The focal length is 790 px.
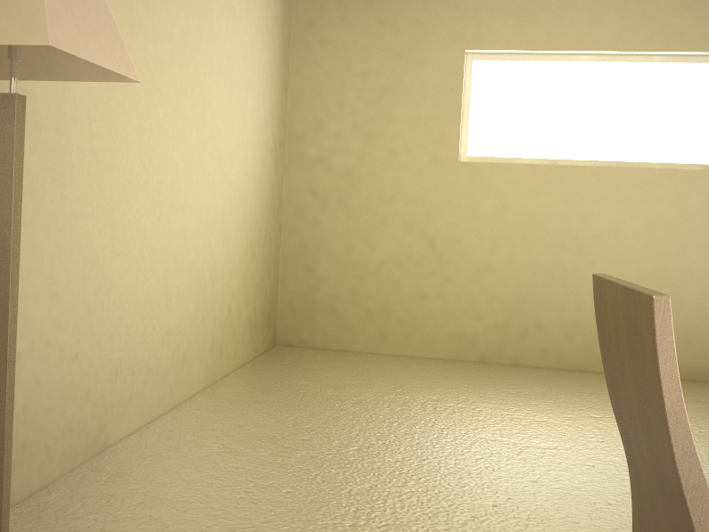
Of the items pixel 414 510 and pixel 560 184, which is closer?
pixel 414 510

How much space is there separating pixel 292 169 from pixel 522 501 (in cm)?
374

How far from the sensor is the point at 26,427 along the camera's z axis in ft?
9.17

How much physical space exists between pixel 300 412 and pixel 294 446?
2.12 feet

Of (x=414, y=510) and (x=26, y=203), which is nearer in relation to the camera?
(x=26, y=203)

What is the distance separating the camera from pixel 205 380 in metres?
4.71

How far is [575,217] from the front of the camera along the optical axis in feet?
19.6

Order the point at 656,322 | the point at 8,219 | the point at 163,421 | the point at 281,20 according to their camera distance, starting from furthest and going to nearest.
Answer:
the point at 281,20 > the point at 163,421 > the point at 8,219 > the point at 656,322

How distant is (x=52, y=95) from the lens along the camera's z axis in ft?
9.24

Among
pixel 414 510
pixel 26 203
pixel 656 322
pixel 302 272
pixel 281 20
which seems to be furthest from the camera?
pixel 302 272

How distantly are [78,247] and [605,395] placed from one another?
358cm

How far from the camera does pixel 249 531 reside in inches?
105

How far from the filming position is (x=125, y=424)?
3.62m

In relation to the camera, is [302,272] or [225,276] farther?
[302,272]

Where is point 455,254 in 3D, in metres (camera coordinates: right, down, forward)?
(0.77, -0.09, 6.11)

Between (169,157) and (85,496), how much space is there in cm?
175

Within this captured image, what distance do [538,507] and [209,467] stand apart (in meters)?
1.33

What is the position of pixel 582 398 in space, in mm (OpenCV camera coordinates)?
(1440, 839, 5078)

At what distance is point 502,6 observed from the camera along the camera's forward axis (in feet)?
19.5

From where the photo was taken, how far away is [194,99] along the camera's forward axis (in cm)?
423

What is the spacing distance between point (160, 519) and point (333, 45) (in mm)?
4348

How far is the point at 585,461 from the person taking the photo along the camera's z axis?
12.3ft

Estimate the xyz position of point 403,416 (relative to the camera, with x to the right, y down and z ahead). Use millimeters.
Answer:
(266, 824, 4353)
